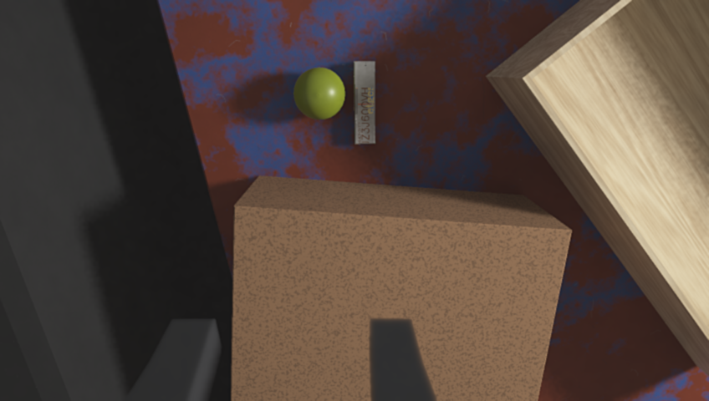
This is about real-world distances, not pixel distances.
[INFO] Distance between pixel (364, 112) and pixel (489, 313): 0.180 metres
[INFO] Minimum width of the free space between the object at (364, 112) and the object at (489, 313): 0.035 metres
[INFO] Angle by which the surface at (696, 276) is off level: 0 deg
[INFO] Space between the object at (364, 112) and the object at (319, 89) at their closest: 0.008 metres
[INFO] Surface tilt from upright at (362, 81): 90 deg
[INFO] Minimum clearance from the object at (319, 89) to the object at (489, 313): 0.053 metres
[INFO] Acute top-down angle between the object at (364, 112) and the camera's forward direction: 2 deg
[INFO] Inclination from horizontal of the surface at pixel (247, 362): 0 deg
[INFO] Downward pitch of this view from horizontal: 75 deg
